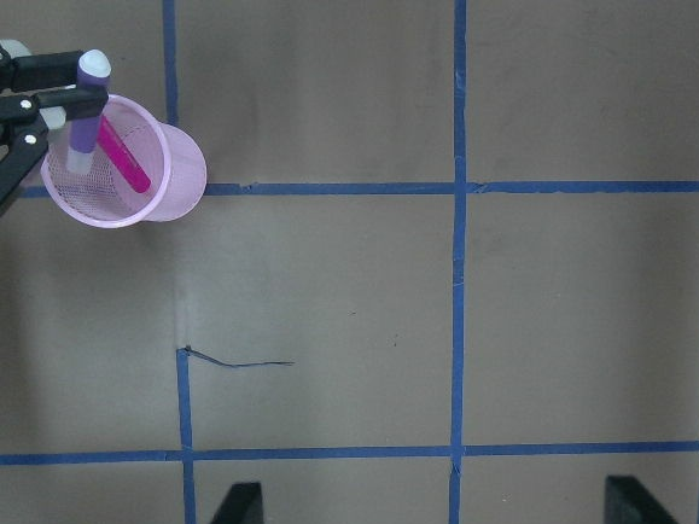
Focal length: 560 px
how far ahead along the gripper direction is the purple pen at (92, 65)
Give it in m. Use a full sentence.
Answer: The approach depth from the fingertips to the purple pen at (92, 65) is about 0.150m.
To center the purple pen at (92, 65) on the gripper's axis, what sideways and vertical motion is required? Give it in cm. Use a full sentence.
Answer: The alignment correction needed for the purple pen at (92, 65) in gripper coordinates is 16.7cm left and 15.9cm up.
